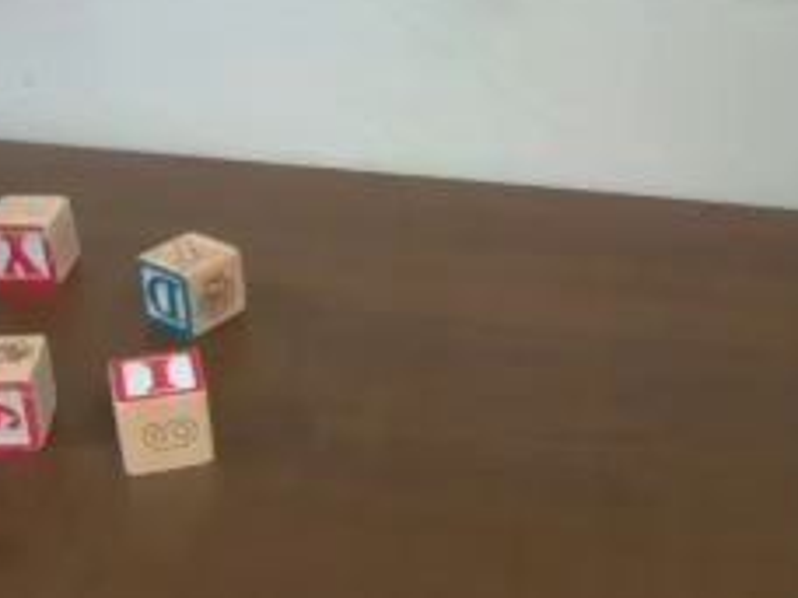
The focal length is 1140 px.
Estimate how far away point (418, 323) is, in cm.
49.8
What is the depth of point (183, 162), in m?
0.643
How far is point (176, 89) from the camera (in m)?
0.638
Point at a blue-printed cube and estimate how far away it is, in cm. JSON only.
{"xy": [190, 271], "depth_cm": 46.4}
